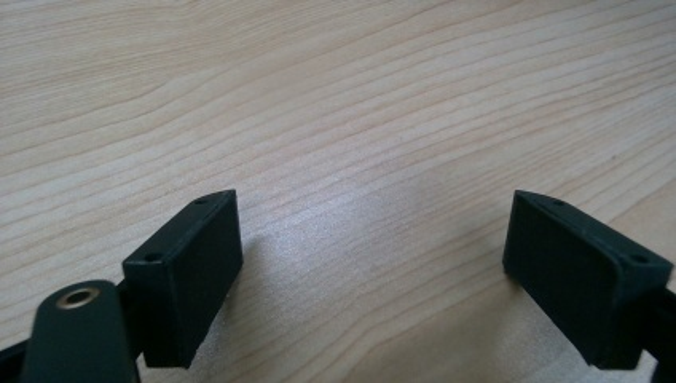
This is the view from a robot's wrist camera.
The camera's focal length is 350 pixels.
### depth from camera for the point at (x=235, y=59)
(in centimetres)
14.4 cm

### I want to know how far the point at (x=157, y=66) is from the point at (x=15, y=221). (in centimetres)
7.5 cm

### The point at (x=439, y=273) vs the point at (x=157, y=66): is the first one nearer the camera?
yes

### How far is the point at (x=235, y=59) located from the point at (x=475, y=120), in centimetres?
10.0 cm

